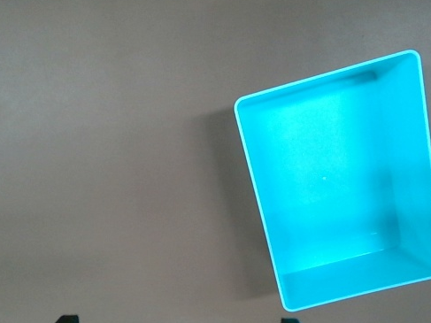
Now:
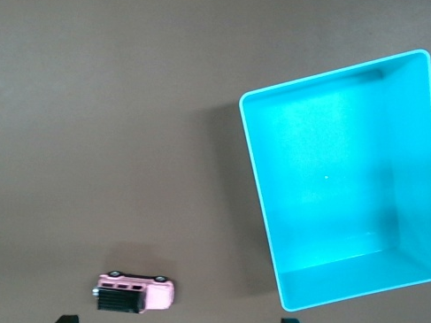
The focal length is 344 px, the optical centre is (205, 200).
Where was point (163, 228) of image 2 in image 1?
[164, 233]
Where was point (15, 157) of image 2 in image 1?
[19, 167]
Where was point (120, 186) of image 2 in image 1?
[122, 192]
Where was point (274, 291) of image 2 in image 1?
[275, 292]
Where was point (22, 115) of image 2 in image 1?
[25, 126]
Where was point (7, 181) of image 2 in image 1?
[12, 190]
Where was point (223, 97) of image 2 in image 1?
[220, 103]
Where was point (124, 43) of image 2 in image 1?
[122, 54]
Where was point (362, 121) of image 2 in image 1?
[358, 122]
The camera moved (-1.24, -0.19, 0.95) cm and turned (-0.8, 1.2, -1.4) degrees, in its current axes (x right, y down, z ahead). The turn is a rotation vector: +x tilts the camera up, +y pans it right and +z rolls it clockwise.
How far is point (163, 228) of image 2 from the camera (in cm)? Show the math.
Same point in image 1: (164, 233)
Lens distortion: small
Corrected for the turn = (164, 233) rotated by (0.8, -1.2, 1.4) degrees = (156, 227)
Disparity in x = 156 − 163 = -7 px, too small to triangulate
Depth ≈ 57.9 cm
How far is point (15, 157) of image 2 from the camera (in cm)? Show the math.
Same point in image 1: (19, 167)
Lens distortion: small
Corrected for the turn = (19, 167) rotated by (0.8, -1.2, 1.4) degrees = (10, 157)
Disparity in x = 10 − 15 = -5 px, too small to triangulate
Depth ≈ 54.9 cm
